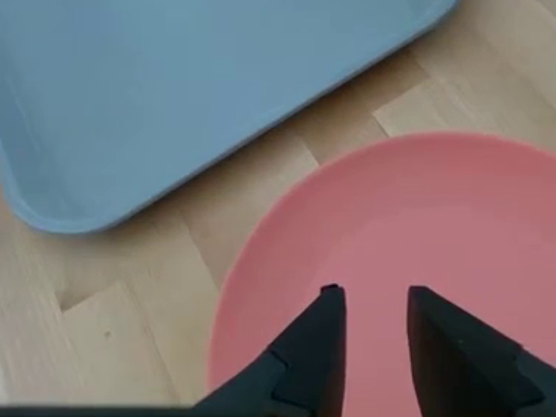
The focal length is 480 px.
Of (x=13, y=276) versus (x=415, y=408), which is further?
(x=13, y=276)

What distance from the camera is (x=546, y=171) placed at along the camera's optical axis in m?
0.253

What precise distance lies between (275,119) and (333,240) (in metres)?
0.085

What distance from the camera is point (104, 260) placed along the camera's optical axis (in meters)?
0.318

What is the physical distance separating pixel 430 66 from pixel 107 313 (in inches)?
10.32

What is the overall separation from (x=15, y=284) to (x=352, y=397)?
23.3cm

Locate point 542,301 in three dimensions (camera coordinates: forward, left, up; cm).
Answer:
(23.9, -14.2, -5.0)

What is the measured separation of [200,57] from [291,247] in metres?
0.171

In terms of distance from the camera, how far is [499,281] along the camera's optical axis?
249 mm

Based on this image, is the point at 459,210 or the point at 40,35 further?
the point at 40,35

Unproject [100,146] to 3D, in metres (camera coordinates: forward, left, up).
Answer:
(0.354, 0.124, 0.044)

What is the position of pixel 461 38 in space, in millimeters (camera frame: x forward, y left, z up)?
(317, -126, 116)

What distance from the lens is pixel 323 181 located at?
28.4 centimetres

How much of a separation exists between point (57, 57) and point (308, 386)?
0.407 metres

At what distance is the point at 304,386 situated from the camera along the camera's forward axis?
0.060 m

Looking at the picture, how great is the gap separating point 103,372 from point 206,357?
0.064 meters

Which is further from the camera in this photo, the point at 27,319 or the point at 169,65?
the point at 169,65

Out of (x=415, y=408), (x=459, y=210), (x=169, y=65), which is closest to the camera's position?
(x=415, y=408)

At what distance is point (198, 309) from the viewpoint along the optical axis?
288mm

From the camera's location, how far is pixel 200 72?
0.358 metres

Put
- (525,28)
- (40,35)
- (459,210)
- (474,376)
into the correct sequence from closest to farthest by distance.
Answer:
(474,376) < (459,210) < (525,28) < (40,35)

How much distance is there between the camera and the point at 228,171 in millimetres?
321

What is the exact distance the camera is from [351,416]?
24.2 centimetres
